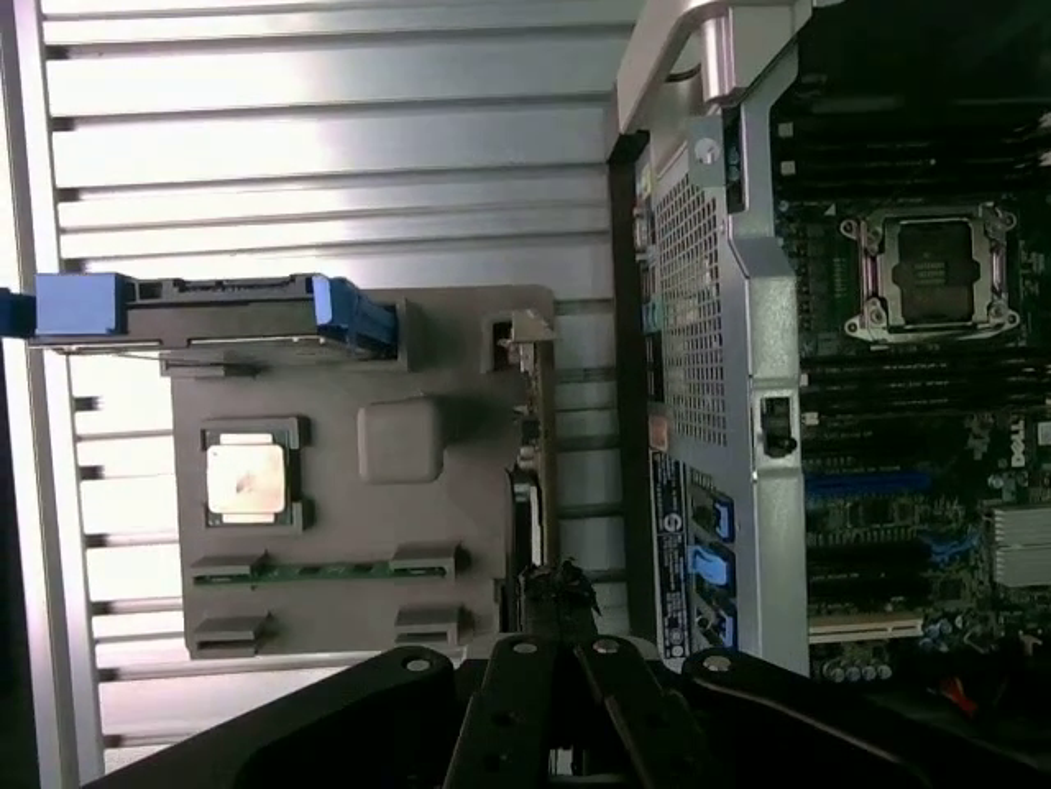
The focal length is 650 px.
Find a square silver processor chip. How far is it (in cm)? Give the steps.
Location: (247, 464)
Endpoints: (247, 434), (247, 521)
Span in pixels = 521 - 434 = 87 px
Real span ≈ 4.8 cm
Distance from the camera = focal length · real span / span in pixels = 650 · 4.8 / 87 = 35.9 cm
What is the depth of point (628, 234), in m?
0.355
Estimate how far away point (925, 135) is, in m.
0.356
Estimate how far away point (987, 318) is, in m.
0.359
